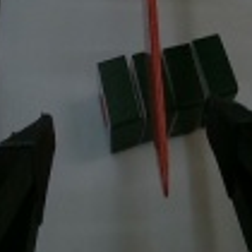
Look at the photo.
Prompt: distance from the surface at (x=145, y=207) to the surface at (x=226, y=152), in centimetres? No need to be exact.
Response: 15

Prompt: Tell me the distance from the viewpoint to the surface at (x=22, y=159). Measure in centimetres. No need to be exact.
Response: 11

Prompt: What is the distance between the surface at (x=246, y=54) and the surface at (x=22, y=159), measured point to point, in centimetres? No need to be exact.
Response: 26

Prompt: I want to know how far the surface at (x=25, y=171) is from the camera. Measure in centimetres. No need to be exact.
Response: 11

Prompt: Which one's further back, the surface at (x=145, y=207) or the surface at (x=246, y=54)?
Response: surface at (x=246, y=54)

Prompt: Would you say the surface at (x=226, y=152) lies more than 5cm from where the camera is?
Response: yep

